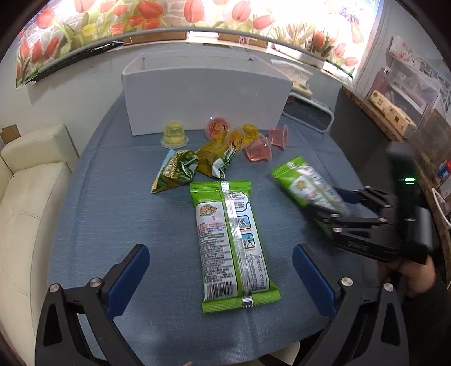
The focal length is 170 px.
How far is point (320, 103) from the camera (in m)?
0.347
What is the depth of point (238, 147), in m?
0.268
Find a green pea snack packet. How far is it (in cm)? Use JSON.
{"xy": [303, 182], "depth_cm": 21.9}
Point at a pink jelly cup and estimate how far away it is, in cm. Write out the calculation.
Position in the image: (257, 150)
Opposite edges: (251, 142), (269, 160)
Size in pixels = sqrt((269 - 251)^2 + (160 - 142)^2) = 25 px
Real size ≈ 3.9 cm
Distance from the camera = focal length * real size / size in pixels = 170 * 3.9 / 25 = 26.5 cm
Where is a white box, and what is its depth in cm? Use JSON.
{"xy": [188, 87], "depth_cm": 22.3}
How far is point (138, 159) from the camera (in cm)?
24.0
